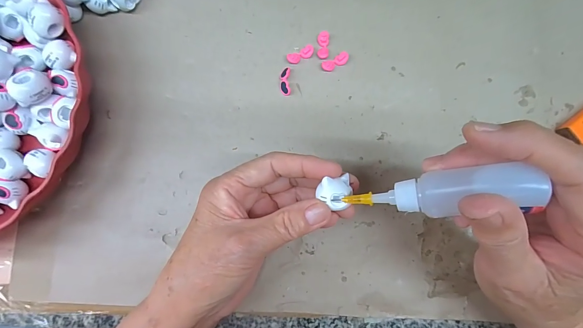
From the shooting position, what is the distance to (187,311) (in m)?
0.162

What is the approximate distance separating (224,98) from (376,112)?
130 millimetres

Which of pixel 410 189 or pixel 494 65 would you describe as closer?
pixel 410 189

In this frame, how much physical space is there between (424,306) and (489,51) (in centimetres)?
22.7

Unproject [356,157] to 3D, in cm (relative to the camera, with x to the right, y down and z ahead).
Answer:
(5.4, -0.5, 23.7)

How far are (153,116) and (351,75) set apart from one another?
174 mm

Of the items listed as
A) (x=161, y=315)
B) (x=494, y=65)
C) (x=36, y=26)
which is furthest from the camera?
(x=494, y=65)

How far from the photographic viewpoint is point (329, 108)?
24.2 cm

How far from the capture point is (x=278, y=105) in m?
0.245

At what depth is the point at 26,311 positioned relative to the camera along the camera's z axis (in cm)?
23.2

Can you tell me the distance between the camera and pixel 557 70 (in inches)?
9.89

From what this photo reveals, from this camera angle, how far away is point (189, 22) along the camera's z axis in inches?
9.93

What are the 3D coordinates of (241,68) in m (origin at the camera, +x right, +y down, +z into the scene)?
(-0.044, -0.084, 0.250)

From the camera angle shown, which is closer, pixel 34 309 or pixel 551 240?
pixel 551 240

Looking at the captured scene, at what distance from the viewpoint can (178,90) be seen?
0.811 feet

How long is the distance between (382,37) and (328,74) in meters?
0.058

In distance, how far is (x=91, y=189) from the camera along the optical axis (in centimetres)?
23.8

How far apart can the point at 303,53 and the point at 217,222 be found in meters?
0.160

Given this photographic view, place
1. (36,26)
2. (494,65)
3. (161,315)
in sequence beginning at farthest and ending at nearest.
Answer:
(494,65) > (36,26) > (161,315)

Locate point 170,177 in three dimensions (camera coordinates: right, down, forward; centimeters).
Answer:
(-10.2, 1.1, 24.0)

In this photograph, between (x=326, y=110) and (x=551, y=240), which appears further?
(x=326, y=110)

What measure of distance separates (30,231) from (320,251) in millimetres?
239

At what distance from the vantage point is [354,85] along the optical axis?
244 millimetres
